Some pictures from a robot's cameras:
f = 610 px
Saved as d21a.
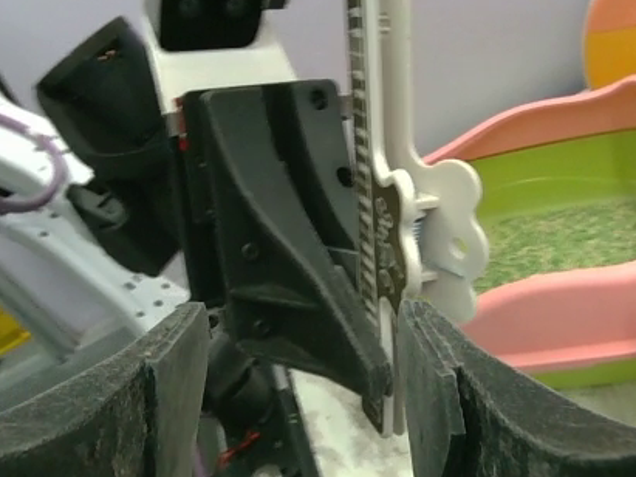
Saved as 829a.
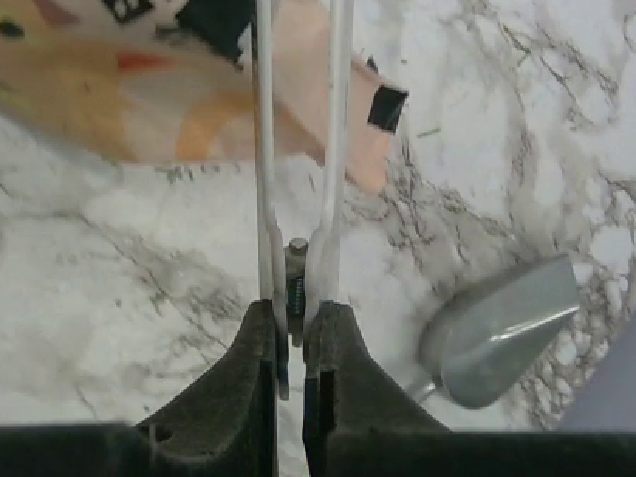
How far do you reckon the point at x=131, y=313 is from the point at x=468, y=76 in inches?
10.5
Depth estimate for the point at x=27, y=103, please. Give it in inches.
9.6
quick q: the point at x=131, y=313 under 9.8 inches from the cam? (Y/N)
N
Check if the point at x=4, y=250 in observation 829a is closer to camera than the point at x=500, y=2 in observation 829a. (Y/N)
Y
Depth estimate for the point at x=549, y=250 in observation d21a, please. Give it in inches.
25.2
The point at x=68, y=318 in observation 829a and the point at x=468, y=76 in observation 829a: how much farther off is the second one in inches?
3.0
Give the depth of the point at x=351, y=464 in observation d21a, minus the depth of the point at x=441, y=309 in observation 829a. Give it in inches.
4.9
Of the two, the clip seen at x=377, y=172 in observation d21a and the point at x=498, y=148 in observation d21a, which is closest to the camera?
clip seen at x=377, y=172 in observation d21a
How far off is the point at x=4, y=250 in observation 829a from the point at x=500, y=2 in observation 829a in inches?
13.6
